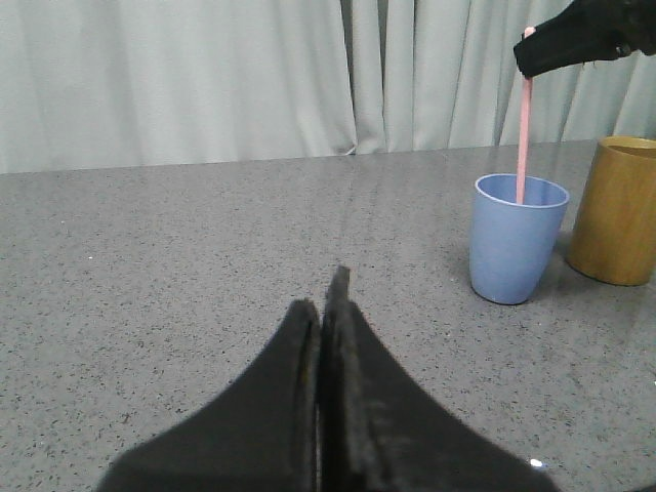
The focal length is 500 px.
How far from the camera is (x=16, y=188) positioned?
0.675 metres

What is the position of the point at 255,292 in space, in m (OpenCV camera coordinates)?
(-0.069, 0.065, 0.472)

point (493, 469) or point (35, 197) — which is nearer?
point (493, 469)

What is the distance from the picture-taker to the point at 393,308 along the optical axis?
457 mm

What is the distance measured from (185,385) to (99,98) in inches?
19.89

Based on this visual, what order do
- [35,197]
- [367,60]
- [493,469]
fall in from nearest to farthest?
1. [493,469]
2. [35,197]
3. [367,60]

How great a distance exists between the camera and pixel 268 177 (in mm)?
748

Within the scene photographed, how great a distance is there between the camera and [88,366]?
1.236 feet

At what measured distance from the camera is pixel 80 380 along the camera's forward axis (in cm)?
36.4

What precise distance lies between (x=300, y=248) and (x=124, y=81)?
0.383 meters

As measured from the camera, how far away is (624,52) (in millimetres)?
355

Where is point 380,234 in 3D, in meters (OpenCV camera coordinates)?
(0.061, 0.013, 0.591)

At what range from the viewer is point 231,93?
0.761 meters

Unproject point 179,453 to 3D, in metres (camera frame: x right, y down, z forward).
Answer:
(-0.017, 0.027, 0.059)

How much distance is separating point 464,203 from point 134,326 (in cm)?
44.7

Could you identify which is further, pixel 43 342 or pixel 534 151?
pixel 534 151

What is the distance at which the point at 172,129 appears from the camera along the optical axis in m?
0.766

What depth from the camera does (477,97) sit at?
2.924ft

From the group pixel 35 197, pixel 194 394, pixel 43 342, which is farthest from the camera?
pixel 35 197

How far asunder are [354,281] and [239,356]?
147 mm

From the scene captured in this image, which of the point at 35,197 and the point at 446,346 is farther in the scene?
the point at 35,197

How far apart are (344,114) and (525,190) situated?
1.351 feet

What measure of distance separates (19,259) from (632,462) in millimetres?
550
